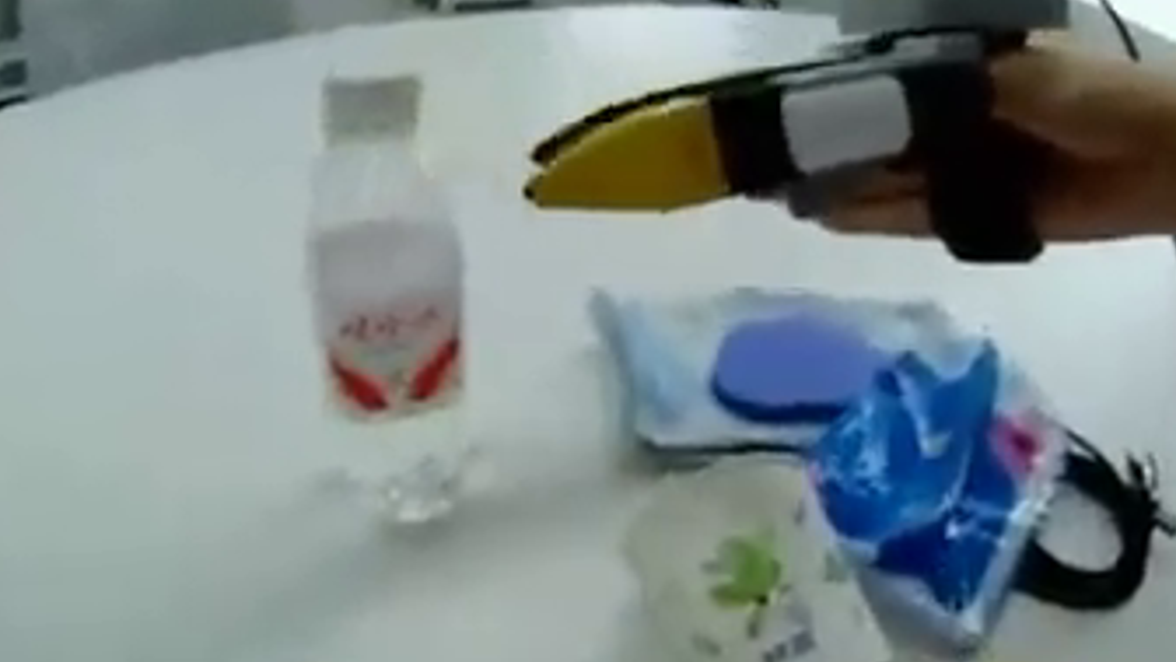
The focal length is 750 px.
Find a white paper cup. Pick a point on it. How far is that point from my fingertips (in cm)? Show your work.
Where the fingertips would meet: at (611, 657), depth ≈ 12.4 cm
White paper cup: at (754, 600), depth ≈ 21.4 cm
Forward = object depth - fingertip depth = 21.4 - 12.4 = 9.0 cm
Right of the fingertips ≈ 4.1 cm
Down from the fingertips ≈ 1.9 cm
Straight-line distance = √(forward² + right² + down²) = √(9.0² + 4.1² + 1.9²) = 10.1 cm
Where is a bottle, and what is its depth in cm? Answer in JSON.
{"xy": [383, 222], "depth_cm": 21.5}
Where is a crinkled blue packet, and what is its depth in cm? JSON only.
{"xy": [943, 467], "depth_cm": 29.9}
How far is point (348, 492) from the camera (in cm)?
30.2
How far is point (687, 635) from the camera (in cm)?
22.4
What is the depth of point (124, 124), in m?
0.636
